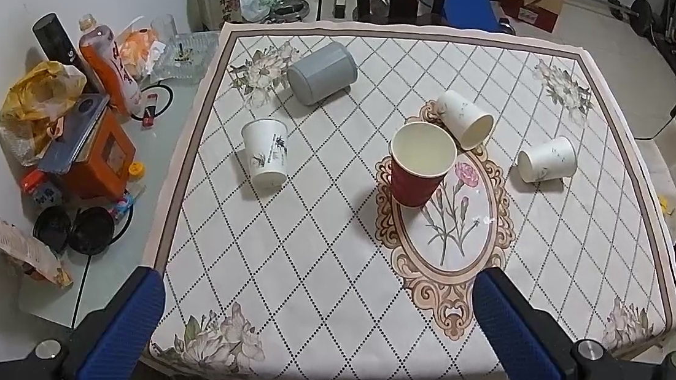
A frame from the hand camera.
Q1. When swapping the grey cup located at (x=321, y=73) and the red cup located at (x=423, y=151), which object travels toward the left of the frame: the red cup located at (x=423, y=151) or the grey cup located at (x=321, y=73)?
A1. the red cup

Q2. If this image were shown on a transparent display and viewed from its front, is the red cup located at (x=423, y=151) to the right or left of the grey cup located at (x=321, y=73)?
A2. right

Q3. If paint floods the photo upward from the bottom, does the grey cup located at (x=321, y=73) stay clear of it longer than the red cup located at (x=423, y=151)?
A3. yes

